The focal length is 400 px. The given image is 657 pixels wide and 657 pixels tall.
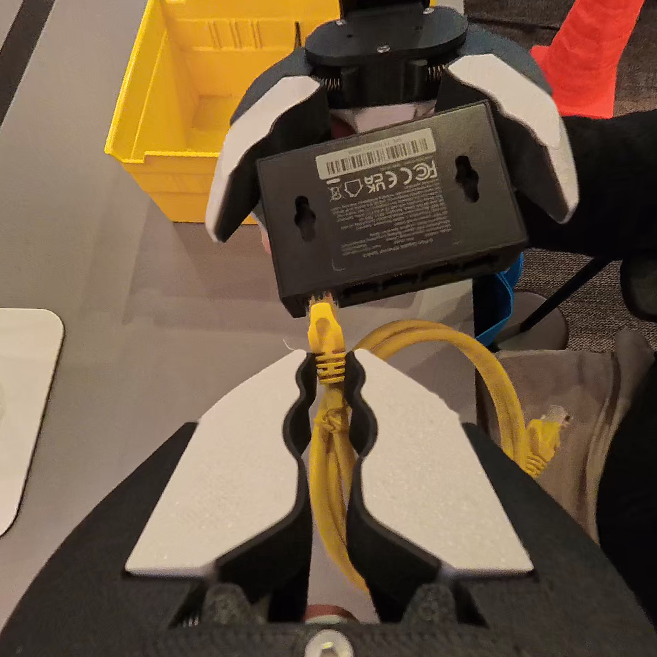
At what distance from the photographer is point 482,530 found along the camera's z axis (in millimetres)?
64

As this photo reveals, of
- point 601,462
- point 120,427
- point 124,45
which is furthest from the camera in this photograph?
point 124,45

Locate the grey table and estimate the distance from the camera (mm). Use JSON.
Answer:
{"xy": [65, 217], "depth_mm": 473}

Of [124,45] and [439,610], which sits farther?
[124,45]

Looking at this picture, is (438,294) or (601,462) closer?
(601,462)

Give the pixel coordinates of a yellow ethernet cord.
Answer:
(328,366)

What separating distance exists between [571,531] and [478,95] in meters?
0.15

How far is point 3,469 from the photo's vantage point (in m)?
0.35

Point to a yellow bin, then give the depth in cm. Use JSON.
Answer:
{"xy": [187, 115], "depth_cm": 50.8}

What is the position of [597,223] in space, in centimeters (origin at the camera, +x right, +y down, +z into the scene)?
(20.5, -7.6, 31.2)

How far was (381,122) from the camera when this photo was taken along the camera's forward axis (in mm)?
202

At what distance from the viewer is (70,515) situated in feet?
1.09

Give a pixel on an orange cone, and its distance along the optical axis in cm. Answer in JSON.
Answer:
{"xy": [601, 23], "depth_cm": 123.8}

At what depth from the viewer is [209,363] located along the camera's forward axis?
1.274ft

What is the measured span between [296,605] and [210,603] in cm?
30.1

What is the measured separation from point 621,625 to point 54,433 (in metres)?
0.44

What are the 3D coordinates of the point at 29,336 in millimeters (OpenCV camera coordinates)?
(-302, 13, 408)

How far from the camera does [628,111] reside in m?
1.45

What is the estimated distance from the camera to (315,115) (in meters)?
0.18

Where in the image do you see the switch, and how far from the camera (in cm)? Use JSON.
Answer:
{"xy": [392, 212], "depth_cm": 14.1}

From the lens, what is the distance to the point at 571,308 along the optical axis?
115.6cm

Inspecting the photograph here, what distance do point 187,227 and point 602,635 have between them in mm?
476
